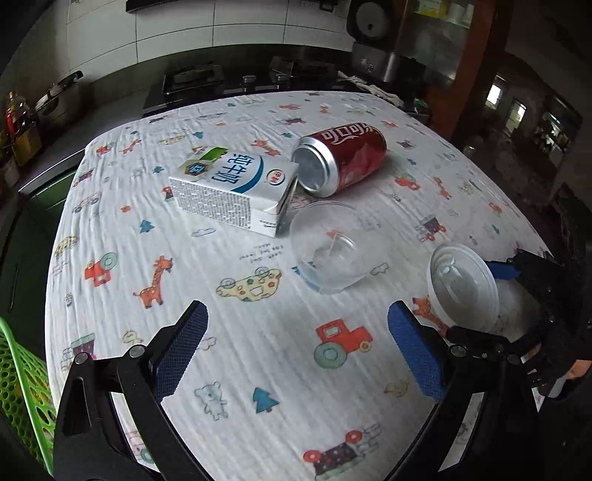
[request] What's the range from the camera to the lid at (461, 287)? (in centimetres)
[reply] 17.2cm, roughly.
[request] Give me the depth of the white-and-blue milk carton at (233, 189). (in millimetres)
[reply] Looks like 172mm.
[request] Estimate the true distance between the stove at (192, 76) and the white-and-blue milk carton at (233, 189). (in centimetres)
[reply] Approximately 64.2cm.
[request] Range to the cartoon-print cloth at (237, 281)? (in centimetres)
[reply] Depth: 17.2cm.
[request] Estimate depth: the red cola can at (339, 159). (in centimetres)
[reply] I'd say 19.6cm.
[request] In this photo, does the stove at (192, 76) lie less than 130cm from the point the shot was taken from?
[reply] Yes.
